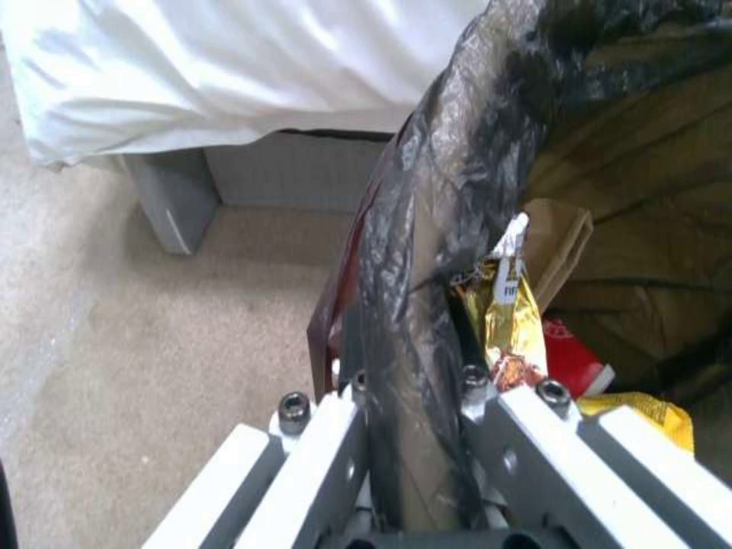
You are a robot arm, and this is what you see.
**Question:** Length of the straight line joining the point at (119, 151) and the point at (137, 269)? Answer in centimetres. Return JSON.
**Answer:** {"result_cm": 19.8}

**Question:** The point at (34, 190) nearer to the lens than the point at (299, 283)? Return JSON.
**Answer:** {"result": false}

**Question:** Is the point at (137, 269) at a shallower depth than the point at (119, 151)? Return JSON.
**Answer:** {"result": false}

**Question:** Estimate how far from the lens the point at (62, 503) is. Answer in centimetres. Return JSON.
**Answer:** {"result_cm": 46.4}

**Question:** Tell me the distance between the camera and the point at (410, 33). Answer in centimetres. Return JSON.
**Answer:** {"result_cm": 37.2}

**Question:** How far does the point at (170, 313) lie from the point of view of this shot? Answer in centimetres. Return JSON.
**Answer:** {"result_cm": 60.2}

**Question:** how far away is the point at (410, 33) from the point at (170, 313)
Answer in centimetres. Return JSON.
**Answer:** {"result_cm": 48.7}

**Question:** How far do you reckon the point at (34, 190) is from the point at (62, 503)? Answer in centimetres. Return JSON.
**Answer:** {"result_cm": 51.9}

